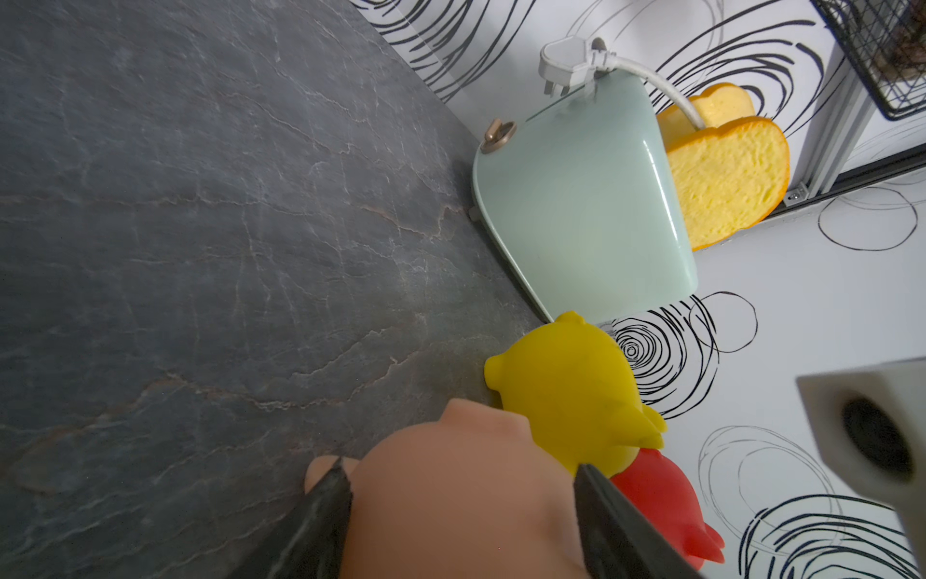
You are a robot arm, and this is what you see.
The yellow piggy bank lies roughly 5.8 in from the fingertips.
